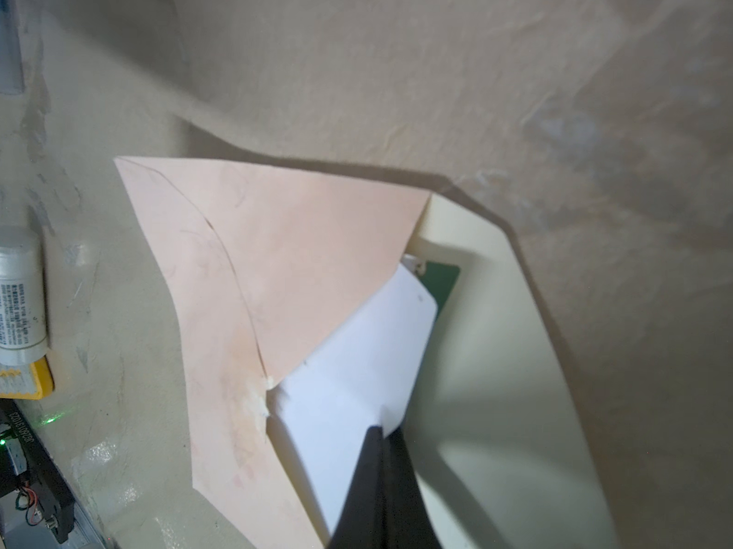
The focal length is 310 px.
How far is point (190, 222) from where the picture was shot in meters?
0.123

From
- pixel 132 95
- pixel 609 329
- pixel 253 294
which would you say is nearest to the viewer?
pixel 609 329

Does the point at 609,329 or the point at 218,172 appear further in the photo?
the point at 218,172

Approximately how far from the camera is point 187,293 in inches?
5.35

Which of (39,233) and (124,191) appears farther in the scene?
(39,233)

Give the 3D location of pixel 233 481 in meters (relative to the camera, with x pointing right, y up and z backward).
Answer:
(-0.061, -0.090, -0.150)

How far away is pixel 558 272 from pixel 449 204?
2.8cm

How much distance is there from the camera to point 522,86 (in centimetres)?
6.2

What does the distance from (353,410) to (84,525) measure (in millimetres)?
384

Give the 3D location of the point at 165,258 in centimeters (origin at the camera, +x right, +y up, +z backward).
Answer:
(-8.5, 0.7, -13.8)

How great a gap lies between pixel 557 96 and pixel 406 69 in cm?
3.4

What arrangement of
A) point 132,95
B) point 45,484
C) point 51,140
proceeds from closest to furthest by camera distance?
point 132,95 < point 51,140 < point 45,484

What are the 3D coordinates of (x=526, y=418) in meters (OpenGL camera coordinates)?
(0.040, -0.033, -0.075)

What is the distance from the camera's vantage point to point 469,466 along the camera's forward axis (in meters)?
0.086

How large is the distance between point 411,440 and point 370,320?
0.037 m

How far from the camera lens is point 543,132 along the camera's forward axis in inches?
2.41

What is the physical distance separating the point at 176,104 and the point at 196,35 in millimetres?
24

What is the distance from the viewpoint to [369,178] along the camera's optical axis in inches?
3.27

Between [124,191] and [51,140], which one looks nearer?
[124,191]

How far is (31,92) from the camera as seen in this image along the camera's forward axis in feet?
0.602

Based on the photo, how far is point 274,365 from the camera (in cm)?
11.4

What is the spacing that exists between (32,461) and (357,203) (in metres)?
0.461

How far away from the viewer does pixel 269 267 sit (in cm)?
10.5
